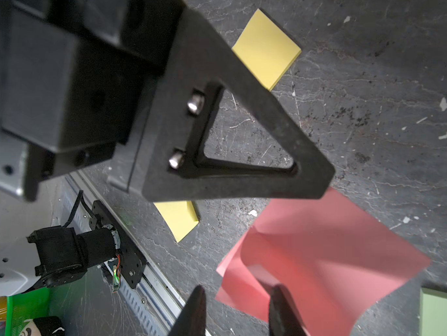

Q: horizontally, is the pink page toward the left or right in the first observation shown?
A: Right.
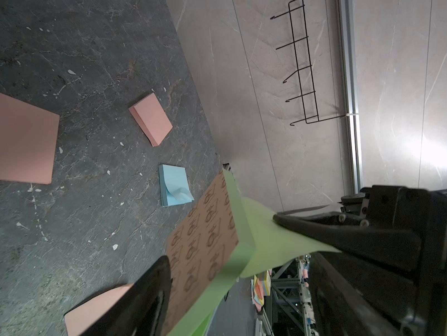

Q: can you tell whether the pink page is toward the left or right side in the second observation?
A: Left.
